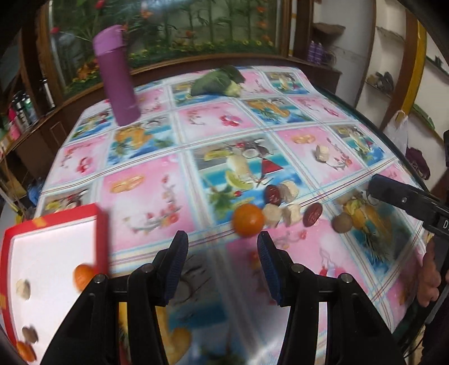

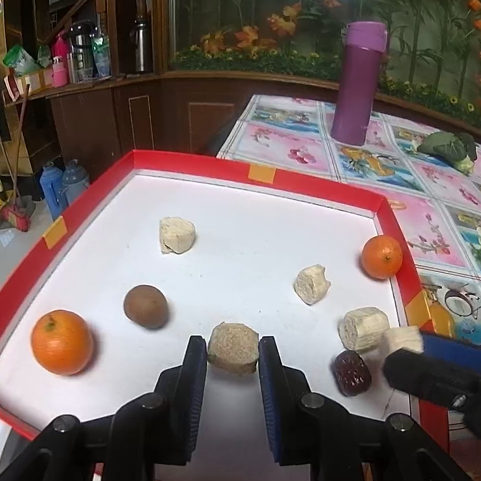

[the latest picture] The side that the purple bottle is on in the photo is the right.
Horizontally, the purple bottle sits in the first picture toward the left.
